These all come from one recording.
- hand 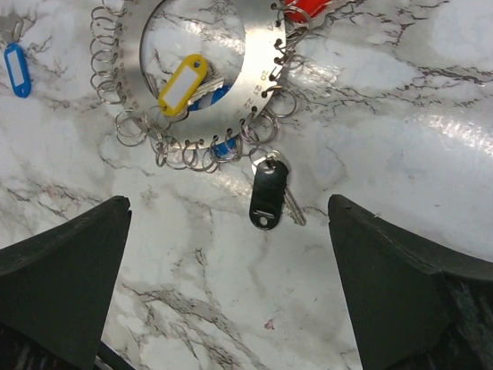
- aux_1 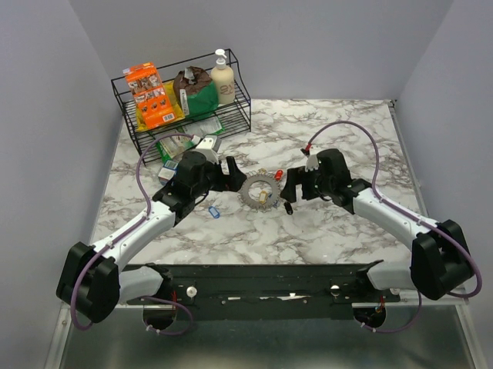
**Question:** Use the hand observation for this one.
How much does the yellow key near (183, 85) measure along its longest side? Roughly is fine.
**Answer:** About 5 centimetres, I think.

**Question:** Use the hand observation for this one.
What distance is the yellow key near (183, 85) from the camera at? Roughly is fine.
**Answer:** It's about 25 centimetres away.

